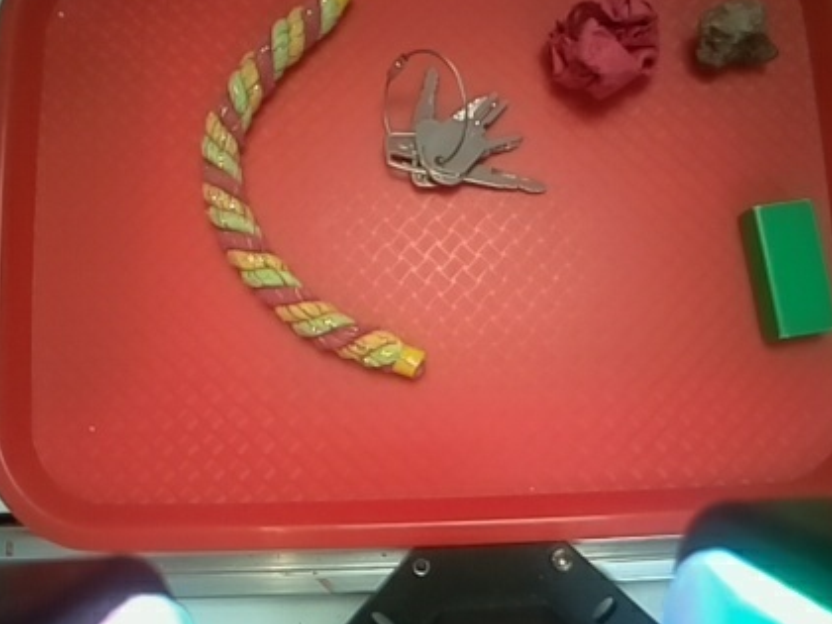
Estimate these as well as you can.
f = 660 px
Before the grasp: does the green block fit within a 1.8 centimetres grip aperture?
no
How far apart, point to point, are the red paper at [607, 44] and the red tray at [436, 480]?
Best guess: 20.1 centimetres.
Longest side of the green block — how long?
6.1 centimetres or so.
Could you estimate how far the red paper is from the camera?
The camera is 27.2 centimetres from the red paper.
